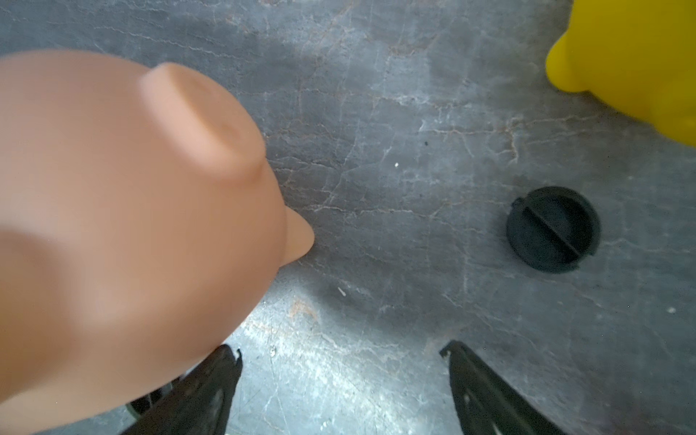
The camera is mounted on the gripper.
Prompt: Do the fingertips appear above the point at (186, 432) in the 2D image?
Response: yes

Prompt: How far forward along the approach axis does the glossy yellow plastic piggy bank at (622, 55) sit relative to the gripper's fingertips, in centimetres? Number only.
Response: 3.5

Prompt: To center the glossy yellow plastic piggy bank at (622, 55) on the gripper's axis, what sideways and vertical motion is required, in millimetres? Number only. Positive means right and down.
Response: [+95, -97]

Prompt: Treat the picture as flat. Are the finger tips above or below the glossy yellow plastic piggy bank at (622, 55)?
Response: below

